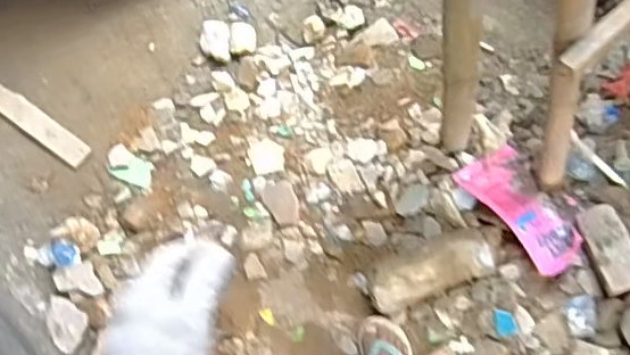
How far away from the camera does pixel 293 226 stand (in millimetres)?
1641

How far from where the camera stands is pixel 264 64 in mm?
1857

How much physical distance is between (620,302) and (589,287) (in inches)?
3.00

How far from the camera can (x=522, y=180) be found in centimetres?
165.3

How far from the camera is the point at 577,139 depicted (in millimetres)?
1669

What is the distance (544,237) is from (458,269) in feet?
0.823

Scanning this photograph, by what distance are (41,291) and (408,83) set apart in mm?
1059

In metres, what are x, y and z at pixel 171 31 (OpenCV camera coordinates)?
(-0.390, -0.394, 1.904)

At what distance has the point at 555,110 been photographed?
4.804ft

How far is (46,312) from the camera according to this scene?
1641mm

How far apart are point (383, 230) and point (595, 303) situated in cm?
52.3

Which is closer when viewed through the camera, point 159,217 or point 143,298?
point 143,298

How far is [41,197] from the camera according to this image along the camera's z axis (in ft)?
5.752

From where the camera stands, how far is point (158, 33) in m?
1.903

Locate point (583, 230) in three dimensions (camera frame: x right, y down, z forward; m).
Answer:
(0.639, 0.126, 1.564)

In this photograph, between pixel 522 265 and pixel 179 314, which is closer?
pixel 179 314

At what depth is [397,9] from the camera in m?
1.937

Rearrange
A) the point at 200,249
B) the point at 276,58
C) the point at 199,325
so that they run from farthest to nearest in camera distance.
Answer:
the point at 276,58
the point at 200,249
the point at 199,325

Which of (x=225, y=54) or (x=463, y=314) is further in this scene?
(x=225, y=54)

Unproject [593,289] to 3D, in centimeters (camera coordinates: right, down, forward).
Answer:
(65.6, 26.4, 154.2)

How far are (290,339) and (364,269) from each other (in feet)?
0.780

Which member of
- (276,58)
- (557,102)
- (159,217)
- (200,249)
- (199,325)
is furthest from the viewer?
(276,58)

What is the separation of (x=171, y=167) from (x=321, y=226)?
430 millimetres
